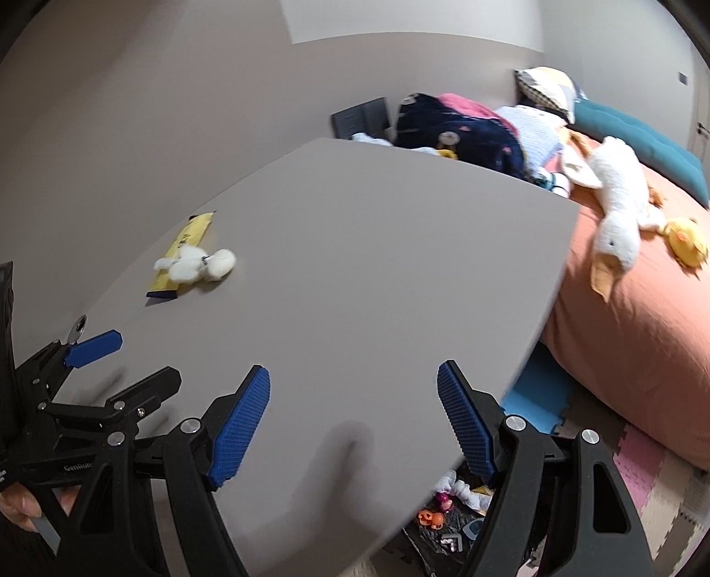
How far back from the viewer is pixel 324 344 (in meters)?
0.202

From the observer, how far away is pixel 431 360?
0.177 m

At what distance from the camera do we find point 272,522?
12.1 centimetres

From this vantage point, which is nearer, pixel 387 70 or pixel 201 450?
pixel 201 450

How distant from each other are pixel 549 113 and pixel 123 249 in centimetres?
182.3

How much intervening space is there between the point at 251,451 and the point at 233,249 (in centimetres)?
22.9

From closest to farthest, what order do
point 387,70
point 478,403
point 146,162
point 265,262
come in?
point 478,403
point 265,262
point 146,162
point 387,70

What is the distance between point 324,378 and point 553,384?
972mm

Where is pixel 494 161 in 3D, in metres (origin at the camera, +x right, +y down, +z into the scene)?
(0.263, -0.241, 0.449)

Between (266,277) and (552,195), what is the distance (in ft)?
1.131

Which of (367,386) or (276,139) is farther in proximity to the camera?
(276,139)

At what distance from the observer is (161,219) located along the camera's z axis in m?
0.380

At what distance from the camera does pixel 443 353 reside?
179mm

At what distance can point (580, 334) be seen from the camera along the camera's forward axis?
603mm

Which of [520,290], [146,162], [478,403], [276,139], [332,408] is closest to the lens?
[478,403]

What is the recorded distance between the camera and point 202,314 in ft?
0.809

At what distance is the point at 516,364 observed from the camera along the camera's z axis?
0.161 m

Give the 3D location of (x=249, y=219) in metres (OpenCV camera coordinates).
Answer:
(-0.139, -0.091, 0.347)

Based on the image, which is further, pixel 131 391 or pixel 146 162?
pixel 146 162

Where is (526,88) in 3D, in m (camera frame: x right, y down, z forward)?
(0.989, -1.164, 1.093)

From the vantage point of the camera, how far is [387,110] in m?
0.606

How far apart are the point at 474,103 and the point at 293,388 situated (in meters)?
0.734

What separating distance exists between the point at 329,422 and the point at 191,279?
0.686 feet
